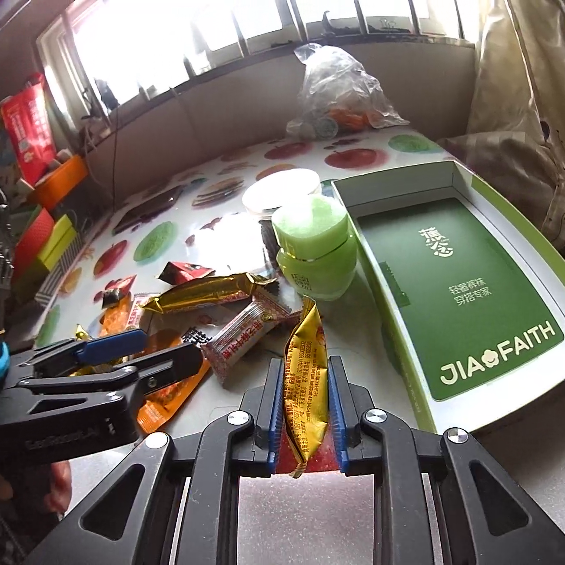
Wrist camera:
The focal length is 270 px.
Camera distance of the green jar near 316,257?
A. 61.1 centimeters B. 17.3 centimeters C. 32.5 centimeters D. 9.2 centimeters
B.
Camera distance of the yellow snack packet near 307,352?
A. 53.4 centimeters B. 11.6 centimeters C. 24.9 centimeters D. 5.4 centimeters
B.
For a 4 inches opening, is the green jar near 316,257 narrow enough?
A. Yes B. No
A.
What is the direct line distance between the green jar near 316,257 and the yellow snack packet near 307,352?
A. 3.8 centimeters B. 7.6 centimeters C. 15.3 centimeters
B.
